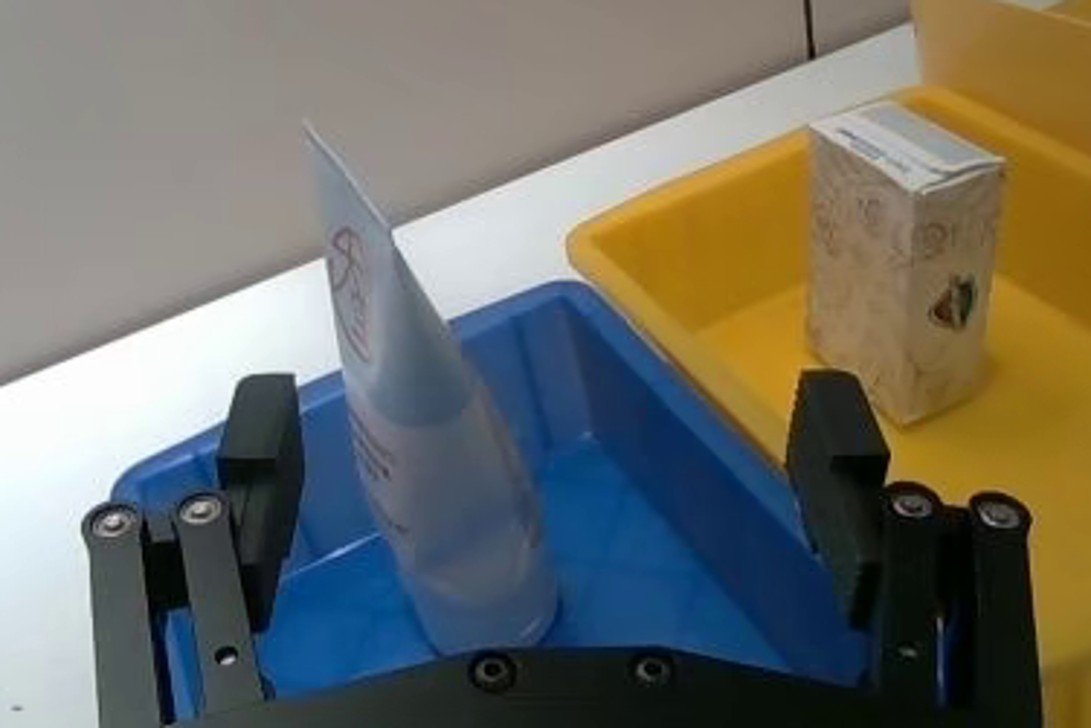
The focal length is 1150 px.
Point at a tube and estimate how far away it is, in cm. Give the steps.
Pixel: (425, 448)
Endpoints: (349, 416), (469, 365)
Apparent span = √((469 - 349)² + (416 - 365)²) = 130 px
Real span ≈ 3.2 cm
Depth = focal length · real span / apparent span = 1150 · 3.2 / 130 = 28.3 cm
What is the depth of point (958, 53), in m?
0.42
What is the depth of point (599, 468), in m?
0.39
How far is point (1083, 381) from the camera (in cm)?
38.7
